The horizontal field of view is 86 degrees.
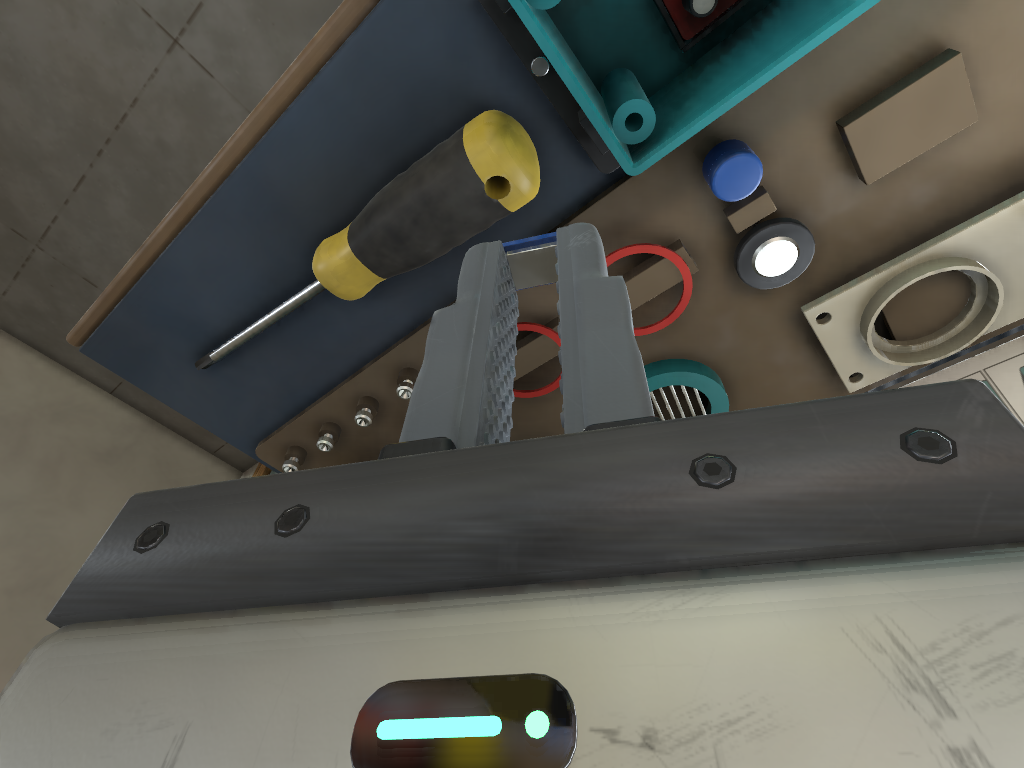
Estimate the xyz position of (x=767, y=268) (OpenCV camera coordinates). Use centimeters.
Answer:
(10.3, -4.6, 22.1)

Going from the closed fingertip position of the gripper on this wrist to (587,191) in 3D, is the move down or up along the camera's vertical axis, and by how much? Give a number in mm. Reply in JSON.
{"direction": "up", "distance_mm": 45}

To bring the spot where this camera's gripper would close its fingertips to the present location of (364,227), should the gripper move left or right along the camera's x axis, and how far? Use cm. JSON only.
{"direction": "left", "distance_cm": 6.2}

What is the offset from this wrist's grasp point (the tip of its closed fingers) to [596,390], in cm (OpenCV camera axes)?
(0.7, 3.3, -5.9)

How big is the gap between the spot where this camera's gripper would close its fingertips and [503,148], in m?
0.056

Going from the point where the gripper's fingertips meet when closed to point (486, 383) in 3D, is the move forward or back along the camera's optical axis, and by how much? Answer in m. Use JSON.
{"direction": "back", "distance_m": 0.046}

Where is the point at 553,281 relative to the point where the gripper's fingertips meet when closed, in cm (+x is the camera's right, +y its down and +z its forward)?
(0.5, 0.4, 0.0)

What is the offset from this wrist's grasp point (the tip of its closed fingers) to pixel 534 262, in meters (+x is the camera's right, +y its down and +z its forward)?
(-0.001, 0.000, -0.003)

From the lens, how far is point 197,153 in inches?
42.10

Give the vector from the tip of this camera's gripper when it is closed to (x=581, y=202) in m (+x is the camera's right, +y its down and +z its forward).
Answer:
(0.021, -0.042, 0.073)

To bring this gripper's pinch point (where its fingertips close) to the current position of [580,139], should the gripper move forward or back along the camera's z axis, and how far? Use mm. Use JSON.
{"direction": "forward", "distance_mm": 49}

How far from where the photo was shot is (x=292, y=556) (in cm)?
6.4

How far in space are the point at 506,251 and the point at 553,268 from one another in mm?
13

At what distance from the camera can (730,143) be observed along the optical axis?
0.197 meters

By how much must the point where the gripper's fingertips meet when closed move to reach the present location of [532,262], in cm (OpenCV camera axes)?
(-0.1, 0.0, -0.3)

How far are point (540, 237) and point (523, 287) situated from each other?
0.014 meters

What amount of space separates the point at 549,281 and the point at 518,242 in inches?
0.53

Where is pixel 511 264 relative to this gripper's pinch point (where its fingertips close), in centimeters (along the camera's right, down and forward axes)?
(-0.7, 0.0, -0.2)

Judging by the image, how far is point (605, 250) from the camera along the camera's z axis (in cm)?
23.0

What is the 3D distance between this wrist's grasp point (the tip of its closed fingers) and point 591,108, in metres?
0.046
